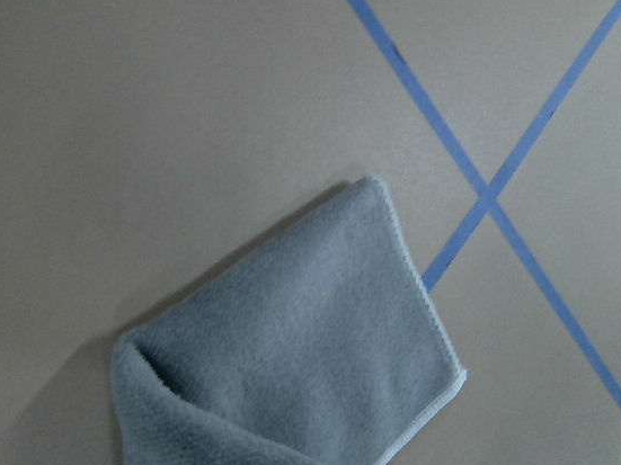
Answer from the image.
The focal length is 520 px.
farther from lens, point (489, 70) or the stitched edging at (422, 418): Point (489, 70).
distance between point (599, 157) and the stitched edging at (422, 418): 23.8 centimeters.
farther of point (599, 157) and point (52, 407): Point (599, 157).
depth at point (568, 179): 35.8 centimeters.
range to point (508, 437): 30.7 centimeters.
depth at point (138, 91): 21.7 centimeters.
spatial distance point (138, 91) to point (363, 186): 11.4 centimeters.
